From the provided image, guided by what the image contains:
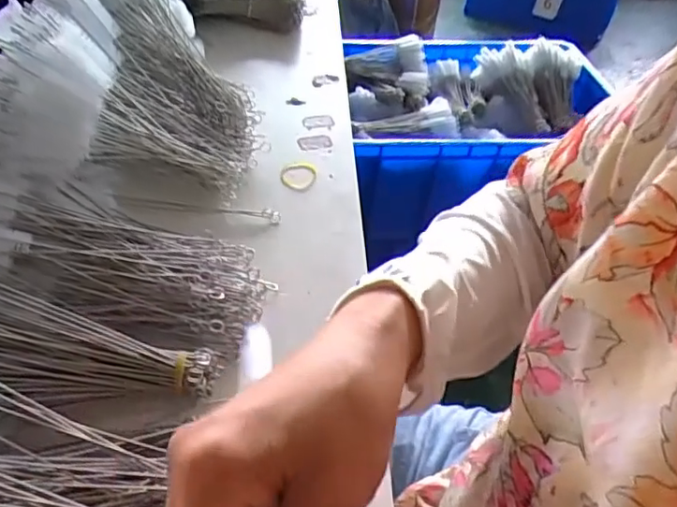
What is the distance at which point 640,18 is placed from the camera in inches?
92.81

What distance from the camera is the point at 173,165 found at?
503 mm

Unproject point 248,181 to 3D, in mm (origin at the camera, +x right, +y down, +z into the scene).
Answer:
(-83, -67, 548)

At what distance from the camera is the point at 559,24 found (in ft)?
7.94

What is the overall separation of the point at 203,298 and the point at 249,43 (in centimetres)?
48.9

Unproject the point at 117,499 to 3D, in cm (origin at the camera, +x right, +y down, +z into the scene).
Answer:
(-12.3, 13.6, 32.8)

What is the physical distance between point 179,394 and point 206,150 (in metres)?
0.23

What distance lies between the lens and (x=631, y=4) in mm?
2332

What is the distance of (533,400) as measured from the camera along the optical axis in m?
0.25

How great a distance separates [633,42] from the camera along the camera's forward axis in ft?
7.78

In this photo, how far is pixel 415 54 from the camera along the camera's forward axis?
50.58 inches

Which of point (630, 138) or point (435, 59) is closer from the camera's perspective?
point (630, 138)

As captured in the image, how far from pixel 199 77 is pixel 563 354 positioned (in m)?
0.44

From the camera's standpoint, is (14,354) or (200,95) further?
(200,95)

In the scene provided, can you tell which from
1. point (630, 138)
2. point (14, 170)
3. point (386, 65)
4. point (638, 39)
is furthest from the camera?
point (638, 39)

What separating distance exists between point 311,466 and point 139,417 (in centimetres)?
24.0

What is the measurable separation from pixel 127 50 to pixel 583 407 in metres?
0.45

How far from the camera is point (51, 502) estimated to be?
313 millimetres

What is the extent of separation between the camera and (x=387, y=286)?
24.7 cm

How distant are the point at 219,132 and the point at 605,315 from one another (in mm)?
425

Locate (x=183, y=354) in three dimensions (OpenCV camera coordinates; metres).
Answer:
(-0.103, 0.067, 0.394)

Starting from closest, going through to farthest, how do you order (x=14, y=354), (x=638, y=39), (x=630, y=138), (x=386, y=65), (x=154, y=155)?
(x=630, y=138) → (x=14, y=354) → (x=154, y=155) → (x=386, y=65) → (x=638, y=39)

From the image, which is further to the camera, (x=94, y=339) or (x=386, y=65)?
(x=386, y=65)
